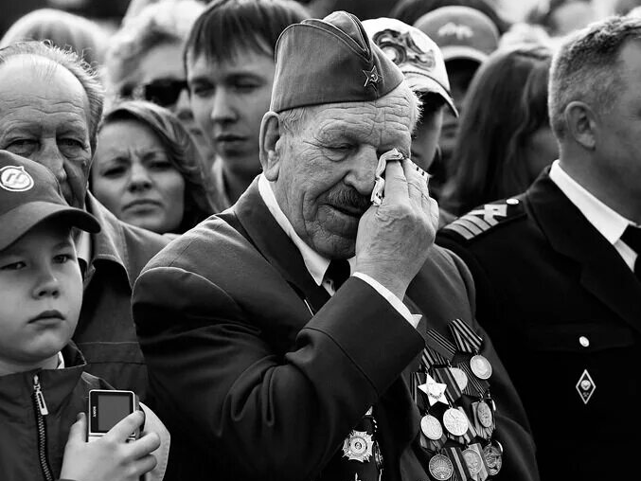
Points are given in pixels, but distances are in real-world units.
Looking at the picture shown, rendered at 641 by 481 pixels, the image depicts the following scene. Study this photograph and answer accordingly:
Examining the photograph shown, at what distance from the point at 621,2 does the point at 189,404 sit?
10.5 metres

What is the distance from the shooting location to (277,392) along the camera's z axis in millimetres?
6871

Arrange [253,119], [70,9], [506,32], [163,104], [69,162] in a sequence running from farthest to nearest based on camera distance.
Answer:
[70,9] → [506,32] → [163,104] → [253,119] → [69,162]

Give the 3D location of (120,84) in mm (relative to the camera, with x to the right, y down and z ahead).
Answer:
(-1004, -783, 12981)

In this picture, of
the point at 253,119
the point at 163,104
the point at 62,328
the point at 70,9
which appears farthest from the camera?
the point at 70,9

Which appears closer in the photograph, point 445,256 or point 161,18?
point 445,256

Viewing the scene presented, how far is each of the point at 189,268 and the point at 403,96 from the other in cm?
88

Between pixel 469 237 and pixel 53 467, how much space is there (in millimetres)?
3400

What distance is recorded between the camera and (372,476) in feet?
23.7

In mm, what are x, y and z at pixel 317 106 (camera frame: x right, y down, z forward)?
(-8, -391, 7529)

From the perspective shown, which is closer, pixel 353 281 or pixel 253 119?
pixel 353 281

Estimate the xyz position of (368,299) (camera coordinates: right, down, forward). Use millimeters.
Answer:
(132, 162, 7071)

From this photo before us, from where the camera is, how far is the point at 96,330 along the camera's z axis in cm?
816

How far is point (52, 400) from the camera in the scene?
6.75 m

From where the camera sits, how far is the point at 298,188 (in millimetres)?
7594

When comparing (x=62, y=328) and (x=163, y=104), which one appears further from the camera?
(x=163, y=104)

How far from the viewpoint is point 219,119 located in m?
10.9

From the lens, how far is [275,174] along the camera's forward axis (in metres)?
7.78

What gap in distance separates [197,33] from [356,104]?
376 cm

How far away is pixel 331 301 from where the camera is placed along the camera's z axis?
7.11 m

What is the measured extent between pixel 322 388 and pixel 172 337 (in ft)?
2.07

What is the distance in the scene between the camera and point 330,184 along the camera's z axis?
7.51 metres

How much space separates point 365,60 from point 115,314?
133 cm
